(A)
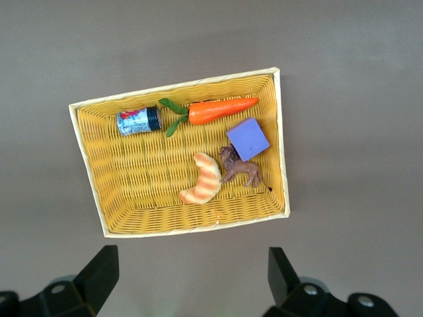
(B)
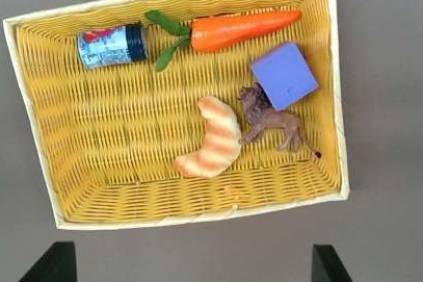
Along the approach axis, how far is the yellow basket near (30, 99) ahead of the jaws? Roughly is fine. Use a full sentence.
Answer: Along the tool axis, the yellow basket near (30, 99) sits beyond the tool tip by 34 centimetres.
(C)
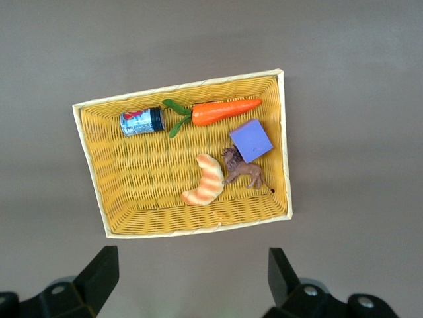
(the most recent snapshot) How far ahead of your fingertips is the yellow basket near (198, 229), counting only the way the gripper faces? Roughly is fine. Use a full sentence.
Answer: The fingertips would draw even with the yellow basket near (198, 229) after a forward move of 35 centimetres.
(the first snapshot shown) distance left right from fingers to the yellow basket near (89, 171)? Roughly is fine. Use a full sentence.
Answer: The TCP must translate sideways to align with the yellow basket near (89, 171), by 23 centimetres left.
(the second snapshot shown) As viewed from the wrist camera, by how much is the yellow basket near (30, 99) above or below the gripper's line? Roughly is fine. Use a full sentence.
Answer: According to the wrist camera, the yellow basket near (30, 99) sits relative to the claw's center line at 3 centimetres up.
